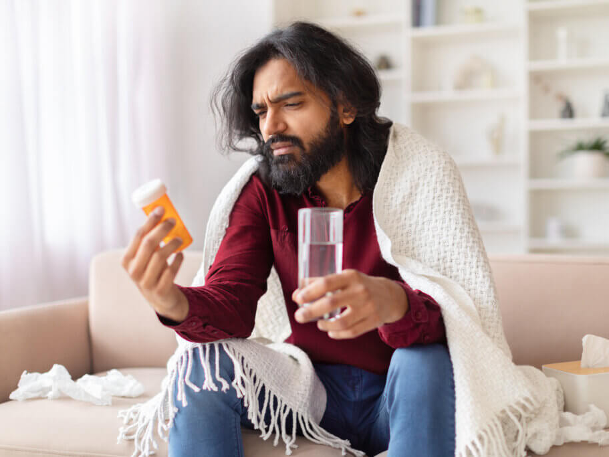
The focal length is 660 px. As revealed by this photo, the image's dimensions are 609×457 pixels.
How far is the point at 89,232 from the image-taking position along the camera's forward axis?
253cm

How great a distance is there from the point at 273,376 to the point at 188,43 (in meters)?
2.29

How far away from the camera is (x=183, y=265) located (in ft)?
6.10

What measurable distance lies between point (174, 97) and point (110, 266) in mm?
1355

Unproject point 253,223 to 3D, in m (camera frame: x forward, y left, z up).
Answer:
(1.43, 0.11, 0.01)

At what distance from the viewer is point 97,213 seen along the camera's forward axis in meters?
2.61

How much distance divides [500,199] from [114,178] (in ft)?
7.34

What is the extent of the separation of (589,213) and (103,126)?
8.73ft

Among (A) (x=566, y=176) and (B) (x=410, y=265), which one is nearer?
(B) (x=410, y=265)

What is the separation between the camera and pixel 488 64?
382 cm

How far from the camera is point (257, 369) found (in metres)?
1.19

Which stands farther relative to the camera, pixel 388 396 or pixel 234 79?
pixel 234 79

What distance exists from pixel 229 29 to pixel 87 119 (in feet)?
3.47

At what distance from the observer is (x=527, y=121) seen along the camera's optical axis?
3.59 metres

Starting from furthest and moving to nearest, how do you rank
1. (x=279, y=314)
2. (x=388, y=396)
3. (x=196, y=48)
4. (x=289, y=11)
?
(x=289, y=11)
(x=196, y=48)
(x=279, y=314)
(x=388, y=396)

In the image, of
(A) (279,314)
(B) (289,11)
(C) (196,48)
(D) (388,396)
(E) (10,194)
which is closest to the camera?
(D) (388,396)

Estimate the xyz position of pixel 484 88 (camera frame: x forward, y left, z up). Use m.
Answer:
(3.75, -1.03, 0.79)

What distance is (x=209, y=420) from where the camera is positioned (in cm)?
110

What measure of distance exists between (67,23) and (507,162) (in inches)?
93.7

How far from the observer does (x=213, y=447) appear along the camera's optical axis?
1.09 metres

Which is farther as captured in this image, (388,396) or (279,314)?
(279,314)

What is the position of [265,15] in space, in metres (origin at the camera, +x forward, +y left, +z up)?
(3.50, 0.21, 1.13)

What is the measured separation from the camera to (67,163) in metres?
2.43
